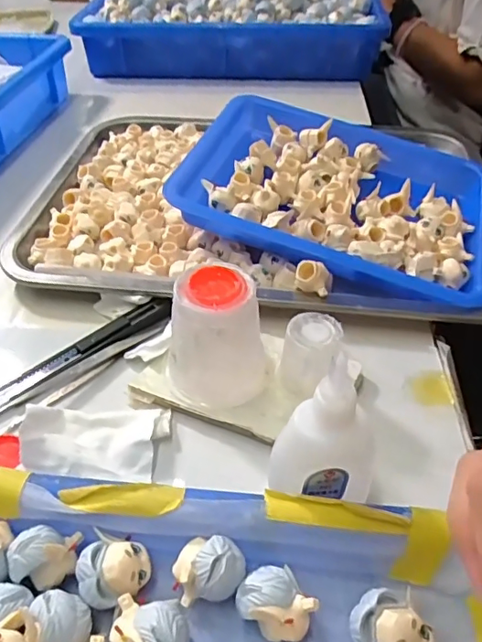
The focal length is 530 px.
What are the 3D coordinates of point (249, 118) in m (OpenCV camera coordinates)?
(0.006, -0.168, 0.443)

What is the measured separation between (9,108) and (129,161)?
134 mm

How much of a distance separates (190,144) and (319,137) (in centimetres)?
12.3

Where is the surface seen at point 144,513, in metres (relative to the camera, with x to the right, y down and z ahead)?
(-0.040, 0.079, 0.212)

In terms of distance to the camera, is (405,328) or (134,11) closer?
(405,328)

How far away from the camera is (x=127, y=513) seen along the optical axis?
21.3cm

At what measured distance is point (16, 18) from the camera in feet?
2.63

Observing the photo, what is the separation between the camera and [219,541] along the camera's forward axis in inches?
8.02

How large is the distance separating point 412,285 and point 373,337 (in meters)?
0.04

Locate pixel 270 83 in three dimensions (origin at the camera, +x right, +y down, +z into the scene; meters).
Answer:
(0.034, -0.283, 0.638)

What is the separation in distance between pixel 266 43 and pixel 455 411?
481 mm

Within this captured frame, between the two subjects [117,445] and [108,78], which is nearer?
[117,445]

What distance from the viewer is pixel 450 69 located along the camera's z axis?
829mm

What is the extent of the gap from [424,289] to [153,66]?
1.546 ft

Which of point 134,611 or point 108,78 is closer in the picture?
point 134,611

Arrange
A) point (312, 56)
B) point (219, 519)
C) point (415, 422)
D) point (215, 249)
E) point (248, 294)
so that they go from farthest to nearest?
1. point (312, 56)
2. point (215, 249)
3. point (415, 422)
4. point (248, 294)
5. point (219, 519)

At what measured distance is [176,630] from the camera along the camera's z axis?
186 mm

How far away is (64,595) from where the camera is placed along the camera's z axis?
19.5 centimetres

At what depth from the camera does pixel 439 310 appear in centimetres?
32.1

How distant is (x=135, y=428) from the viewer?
0.861ft

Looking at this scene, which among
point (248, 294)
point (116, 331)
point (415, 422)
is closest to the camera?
point (248, 294)

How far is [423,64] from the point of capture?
866 millimetres

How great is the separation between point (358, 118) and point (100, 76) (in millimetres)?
319
